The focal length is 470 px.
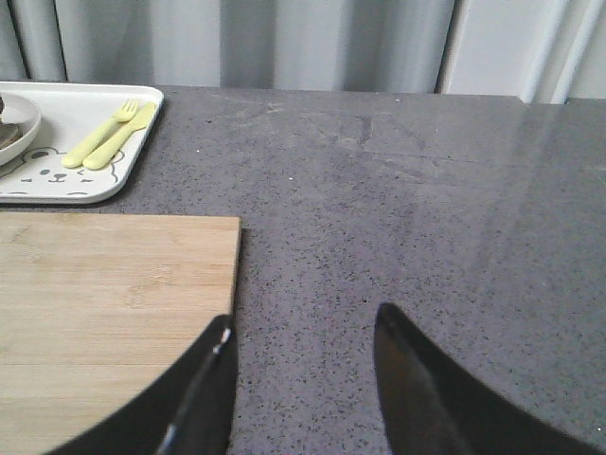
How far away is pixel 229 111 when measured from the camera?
0.623 metres

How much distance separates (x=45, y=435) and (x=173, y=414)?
229 millimetres

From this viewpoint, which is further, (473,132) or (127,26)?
(127,26)

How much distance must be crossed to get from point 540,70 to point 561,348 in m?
0.478

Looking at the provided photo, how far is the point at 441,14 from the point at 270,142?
0.310m

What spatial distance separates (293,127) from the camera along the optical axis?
0.595 m

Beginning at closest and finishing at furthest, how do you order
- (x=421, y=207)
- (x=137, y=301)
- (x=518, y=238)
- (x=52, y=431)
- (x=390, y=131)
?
1. (x=52, y=431)
2. (x=137, y=301)
3. (x=518, y=238)
4. (x=421, y=207)
5. (x=390, y=131)

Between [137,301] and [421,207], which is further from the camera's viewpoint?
[421,207]

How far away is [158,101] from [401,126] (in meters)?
0.320

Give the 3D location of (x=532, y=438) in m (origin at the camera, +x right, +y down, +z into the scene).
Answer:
(0.031, 0.030, 0.063)

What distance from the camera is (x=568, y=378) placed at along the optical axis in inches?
12.30

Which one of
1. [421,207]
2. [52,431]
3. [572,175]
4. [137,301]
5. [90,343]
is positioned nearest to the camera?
[52,431]

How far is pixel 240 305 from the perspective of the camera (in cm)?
34.9

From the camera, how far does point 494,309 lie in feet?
1.177

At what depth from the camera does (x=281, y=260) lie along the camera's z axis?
39.2 cm

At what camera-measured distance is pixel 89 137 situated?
0.521m

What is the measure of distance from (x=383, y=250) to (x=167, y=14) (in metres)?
0.476

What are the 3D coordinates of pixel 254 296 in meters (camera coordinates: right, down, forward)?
(-0.035, 0.061, 0.358)

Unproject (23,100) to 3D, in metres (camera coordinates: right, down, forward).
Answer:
(-0.336, -0.140, 0.571)

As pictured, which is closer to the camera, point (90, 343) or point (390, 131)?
point (90, 343)

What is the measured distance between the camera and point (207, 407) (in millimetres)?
84

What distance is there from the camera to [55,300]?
1.064 ft

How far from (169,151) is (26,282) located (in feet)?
0.769
